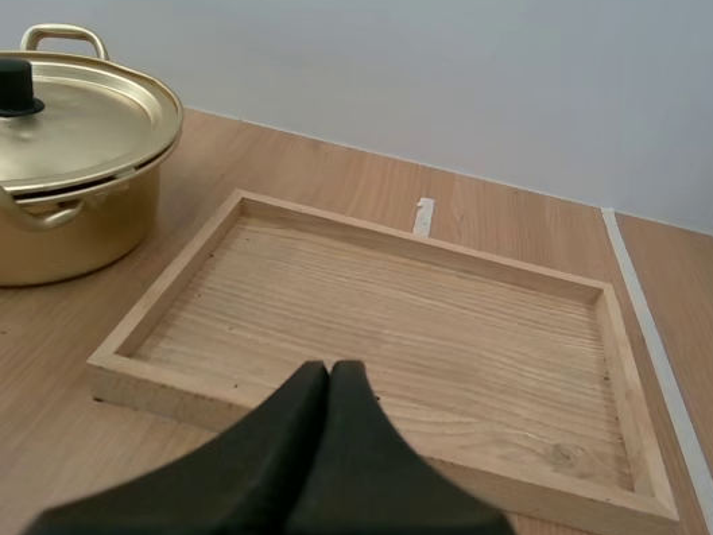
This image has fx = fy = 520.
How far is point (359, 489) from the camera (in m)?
0.062
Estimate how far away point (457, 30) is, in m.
0.413
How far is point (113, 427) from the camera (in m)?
0.228
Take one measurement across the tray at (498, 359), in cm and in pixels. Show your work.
Physical size ≈ 25.9 cm
Opposite edges: (149, 291), (650, 421)
Size in the image = √((650 − 149)² + (421 − 291)²) = 518 px
